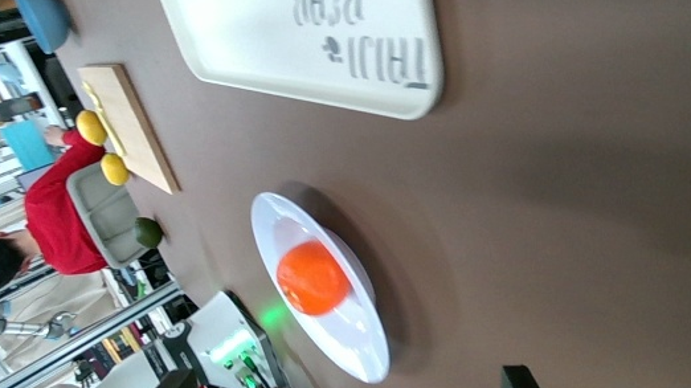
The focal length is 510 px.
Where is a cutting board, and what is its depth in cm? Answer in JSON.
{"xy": [142, 155], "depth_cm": 96.2}
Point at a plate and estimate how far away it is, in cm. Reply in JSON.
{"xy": [348, 334], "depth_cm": 54.1}
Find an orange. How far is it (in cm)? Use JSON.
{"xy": [313, 284], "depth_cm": 47.9}
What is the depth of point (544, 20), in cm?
22.7
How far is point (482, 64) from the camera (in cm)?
26.6
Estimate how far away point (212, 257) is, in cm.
97.6
